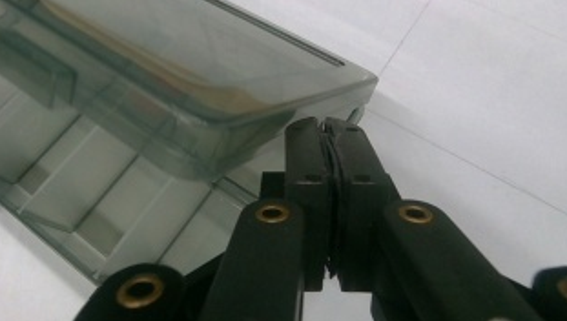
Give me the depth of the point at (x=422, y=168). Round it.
21 centimetres
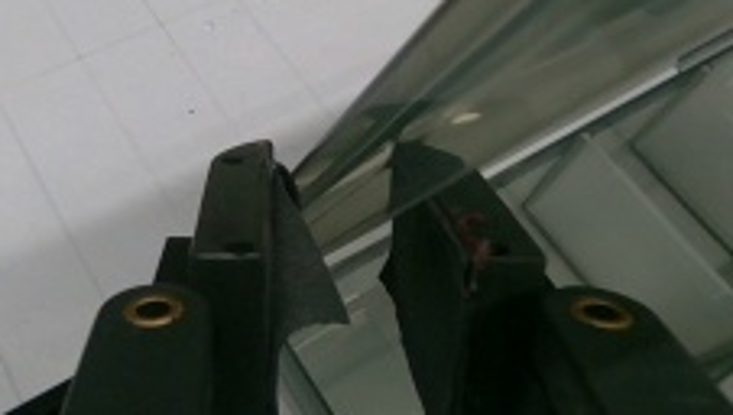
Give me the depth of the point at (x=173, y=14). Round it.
24 centimetres
